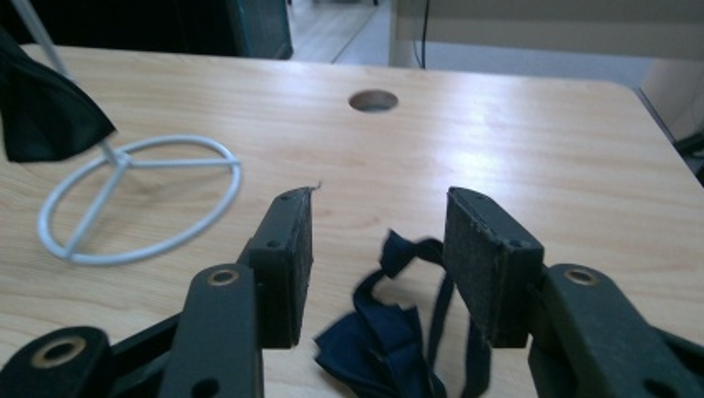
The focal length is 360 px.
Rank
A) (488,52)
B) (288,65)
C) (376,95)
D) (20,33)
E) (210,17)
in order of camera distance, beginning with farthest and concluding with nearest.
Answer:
(488,52), (210,17), (20,33), (288,65), (376,95)

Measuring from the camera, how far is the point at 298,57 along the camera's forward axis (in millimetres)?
2159

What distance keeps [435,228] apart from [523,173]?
0.092 m

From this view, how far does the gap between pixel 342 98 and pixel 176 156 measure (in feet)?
0.542

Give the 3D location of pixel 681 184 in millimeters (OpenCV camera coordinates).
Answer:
(234, -10, 253)

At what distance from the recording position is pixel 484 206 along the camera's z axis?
8.7cm

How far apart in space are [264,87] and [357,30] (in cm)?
231.1

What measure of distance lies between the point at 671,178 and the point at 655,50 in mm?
1270

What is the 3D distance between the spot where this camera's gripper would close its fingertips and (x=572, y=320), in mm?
63

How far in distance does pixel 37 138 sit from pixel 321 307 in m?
0.161

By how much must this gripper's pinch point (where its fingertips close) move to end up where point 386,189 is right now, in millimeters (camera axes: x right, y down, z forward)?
(16, -13, 147)

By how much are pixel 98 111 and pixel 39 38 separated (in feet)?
0.197

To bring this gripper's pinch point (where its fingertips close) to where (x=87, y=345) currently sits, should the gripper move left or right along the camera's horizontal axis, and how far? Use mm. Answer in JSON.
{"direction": "left", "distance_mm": 48}

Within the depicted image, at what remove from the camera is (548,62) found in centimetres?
193.3

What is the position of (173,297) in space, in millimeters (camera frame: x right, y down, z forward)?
(-99, 55, 199)

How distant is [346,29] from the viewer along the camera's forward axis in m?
2.484

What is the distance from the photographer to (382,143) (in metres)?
0.303

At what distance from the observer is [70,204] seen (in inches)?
10.20

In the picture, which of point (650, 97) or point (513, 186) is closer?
point (513, 186)

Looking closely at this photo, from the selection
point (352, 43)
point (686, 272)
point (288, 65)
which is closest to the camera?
point (686, 272)

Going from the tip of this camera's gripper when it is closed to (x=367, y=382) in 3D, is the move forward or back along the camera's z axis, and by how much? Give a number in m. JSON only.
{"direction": "forward", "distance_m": 0.036}

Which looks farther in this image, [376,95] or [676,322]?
[376,95]

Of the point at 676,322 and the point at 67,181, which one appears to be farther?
the point at 67,181

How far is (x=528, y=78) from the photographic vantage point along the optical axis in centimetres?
38.3

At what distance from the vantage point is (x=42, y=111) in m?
0.169

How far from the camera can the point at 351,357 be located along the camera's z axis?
15.8 centimetres

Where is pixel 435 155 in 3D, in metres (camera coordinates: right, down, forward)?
(0.068, -0.035, 0.289)
